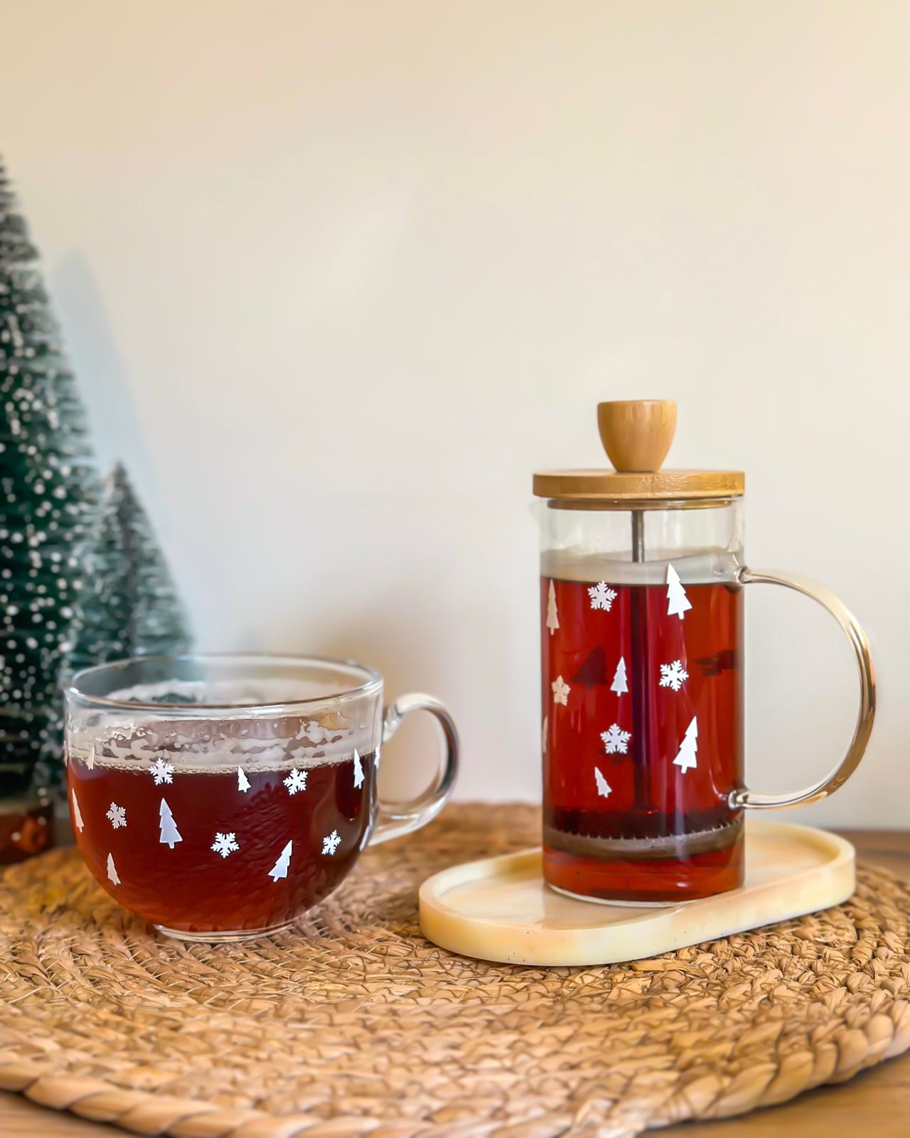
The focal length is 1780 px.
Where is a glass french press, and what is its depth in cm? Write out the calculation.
Pixel: (653, 669)
Endpoints: (643, 403), (660, 902)
Apparent size = √((660 − 643)² + (902 − 403)²) = 499 px
Actual size ≈ 18.4 cm
Distance from the camera = focal length × actual size ÷ apparent size = 1780 × 18.4 ÷ 499 = 65.6 cm
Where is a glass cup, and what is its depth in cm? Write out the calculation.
Pixel: (236, 785)
Endpoints: (72, 802), (458, 758)
Apparent size = √((458 − 72)² + (802 − 758)²) = 388 px
Actual size ≈ 14.1 cm
Distance from the camera = focal length × actual size ÷ apparent size = 1780 × 14.1 ÷ 388 = 64.7 cm
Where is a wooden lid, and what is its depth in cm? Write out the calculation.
Pixel: (638, 461)
Endpoints: (538, 472), (741, 470)
Apparent size = √((741 − 538)² + (472 − 470)²) = 203 px
Actual size ≈ 7.4 cm
Distance from the camera = focal length × actual size ÷ apparent size = 1780 × 7.4 ÷ 203 = 64.9 cm
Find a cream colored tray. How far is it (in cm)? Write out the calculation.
Pixel: (628, 931)
Endpoints: (424, 927), (853, 876)
Apparent size = √((853 − 424)² + (927 − 876)²) = 432 px
Actual size ≈ 16.1 cm
Distance from the camera = focal length × actual size ÷ apparent size = 1780 × 16.1 ÷ 432 = 66.3 cm
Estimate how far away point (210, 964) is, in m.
0.640
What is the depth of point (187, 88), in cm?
80.5
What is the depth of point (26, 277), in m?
0.814
